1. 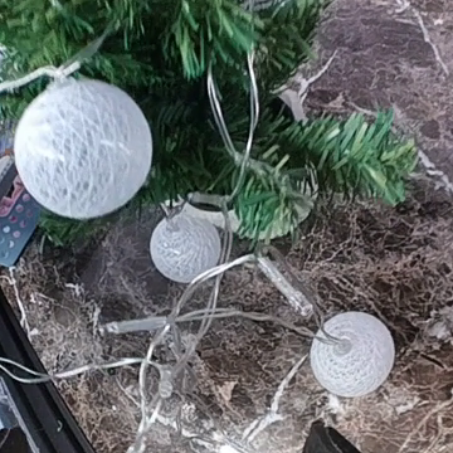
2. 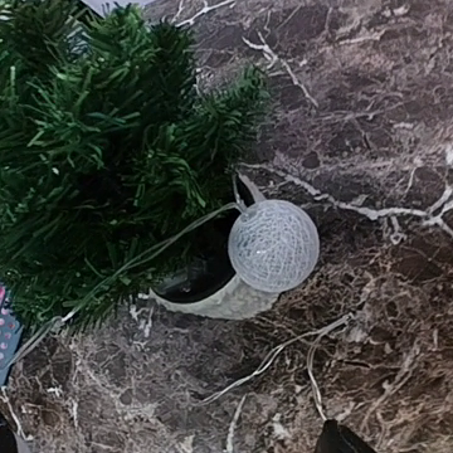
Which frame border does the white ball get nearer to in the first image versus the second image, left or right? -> Left.
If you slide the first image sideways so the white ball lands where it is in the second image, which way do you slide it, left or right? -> Right.
